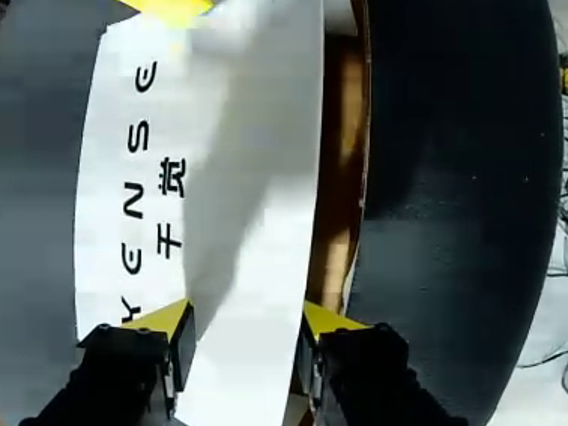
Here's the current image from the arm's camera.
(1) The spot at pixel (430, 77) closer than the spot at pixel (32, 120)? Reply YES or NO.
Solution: YES
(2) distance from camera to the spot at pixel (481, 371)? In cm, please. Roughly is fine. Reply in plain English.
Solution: From the lens, the spot at pixel (481, 371) is about 12 centimeters away.
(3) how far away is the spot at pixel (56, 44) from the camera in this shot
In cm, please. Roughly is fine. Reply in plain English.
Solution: The spot at pixel (56, 44) is at a depth of 22 centimeters.
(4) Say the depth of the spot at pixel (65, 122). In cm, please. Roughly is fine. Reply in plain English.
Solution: The distance from the camera to the spot at pixel (65, 122) is 21 centimeters.
